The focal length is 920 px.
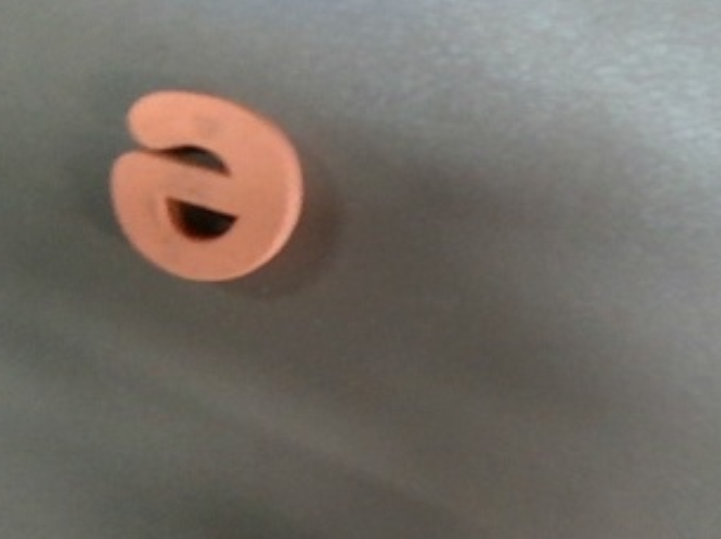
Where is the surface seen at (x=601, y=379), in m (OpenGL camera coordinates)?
(0.037, -0.017, -0.136)

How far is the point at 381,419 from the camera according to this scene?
0.462 feet

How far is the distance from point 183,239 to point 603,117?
0.062m

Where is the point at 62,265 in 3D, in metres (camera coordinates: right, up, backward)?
(-0.044, 0.000, -0.144)

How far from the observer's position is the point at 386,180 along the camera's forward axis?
13.6cm

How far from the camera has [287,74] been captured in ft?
0.448

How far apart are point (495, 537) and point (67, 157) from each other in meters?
0.086

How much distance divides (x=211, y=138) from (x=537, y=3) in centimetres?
4.9

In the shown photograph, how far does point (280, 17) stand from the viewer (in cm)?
13.6

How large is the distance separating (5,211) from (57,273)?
1.1cm

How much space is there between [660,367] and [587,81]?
0.043m

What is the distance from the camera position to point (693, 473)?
13.5 centimetres

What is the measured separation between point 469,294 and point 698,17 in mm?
51

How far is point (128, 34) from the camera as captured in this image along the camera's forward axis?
0.455ft

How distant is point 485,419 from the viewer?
0.455ft

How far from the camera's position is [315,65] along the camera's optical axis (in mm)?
136

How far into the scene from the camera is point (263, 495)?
145 millimetres

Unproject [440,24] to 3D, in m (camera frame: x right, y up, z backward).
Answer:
(0.012, 0.034, -0.133)
